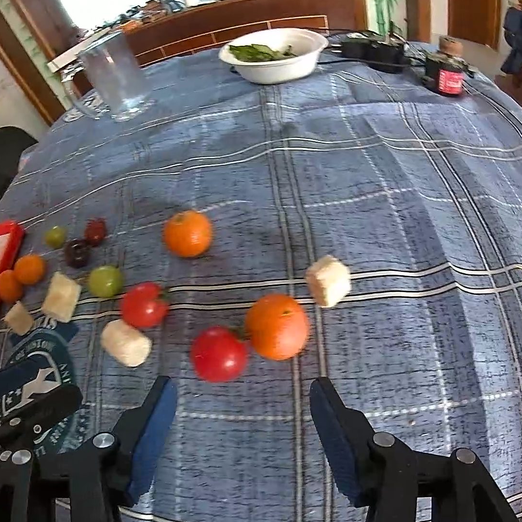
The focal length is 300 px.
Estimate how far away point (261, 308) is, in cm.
15.9
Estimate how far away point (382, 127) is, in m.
0.24
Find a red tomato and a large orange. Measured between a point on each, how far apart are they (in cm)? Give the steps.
Red tomato: pixel (219, 354), depth ≈ 15.6 cm
Large orange: pixel (275, 321), depth ≈ 15.3 cm
Difference in the image plane ≈ 3.4 cm
Depth difference = 15.6 - 15.3 = 0.3 cm
Distance = sqrt(difference in the image plane^2 + depth difference^2) = sqrt(3.4^2 + 0.3^2) = 3.4 cm
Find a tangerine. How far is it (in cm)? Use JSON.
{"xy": [7, 284], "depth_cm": 23.8}
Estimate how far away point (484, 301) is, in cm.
15.0
